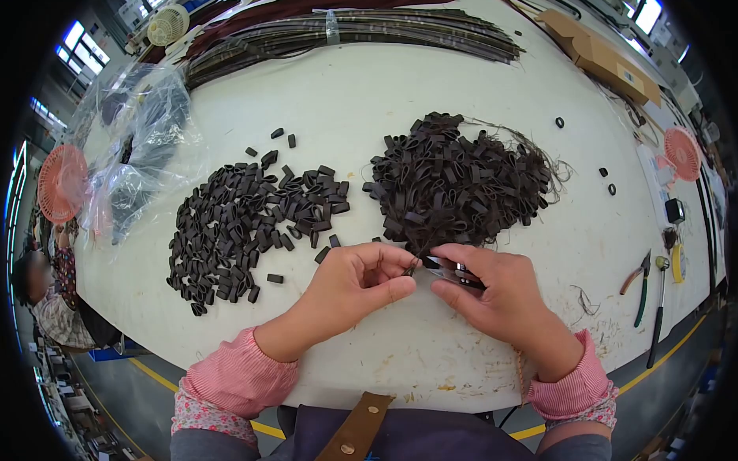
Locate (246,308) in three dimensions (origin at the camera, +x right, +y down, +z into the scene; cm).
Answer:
(-16.3, 10.1, 27.8)

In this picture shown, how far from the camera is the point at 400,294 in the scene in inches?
8.33

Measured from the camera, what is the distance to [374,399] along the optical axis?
206 millimetres

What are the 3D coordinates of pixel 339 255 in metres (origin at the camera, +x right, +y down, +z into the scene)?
(-0.026, 0.022, 0.213)

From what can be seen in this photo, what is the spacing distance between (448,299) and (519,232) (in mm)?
151

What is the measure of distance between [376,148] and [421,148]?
6.4 cm

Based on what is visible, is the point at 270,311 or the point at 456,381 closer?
the point at 456,381

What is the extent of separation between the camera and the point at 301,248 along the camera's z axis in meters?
0.29

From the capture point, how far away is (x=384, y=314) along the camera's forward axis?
0.26 m

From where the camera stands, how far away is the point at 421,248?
0.24 metres

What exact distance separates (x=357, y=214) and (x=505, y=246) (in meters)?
0.19

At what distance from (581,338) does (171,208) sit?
668 millimetres

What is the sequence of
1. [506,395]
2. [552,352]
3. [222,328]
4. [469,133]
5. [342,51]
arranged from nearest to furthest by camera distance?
[552,352] < [506,395] < [222,328] < [469,133] < [342,51]

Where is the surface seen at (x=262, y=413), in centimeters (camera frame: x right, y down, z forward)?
(-16.9, 27.9, 26.6)

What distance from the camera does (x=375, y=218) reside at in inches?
11.45

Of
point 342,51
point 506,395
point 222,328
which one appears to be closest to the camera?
point 506,395

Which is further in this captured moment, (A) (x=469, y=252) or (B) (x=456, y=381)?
(B) (x=456, y=381)

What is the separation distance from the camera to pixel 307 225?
11.46 inches

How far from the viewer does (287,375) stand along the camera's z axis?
210mm

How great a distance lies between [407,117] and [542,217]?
246 millimetres

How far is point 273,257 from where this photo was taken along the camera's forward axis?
292mm

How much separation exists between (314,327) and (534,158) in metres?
0.35

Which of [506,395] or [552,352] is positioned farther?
[506,395]
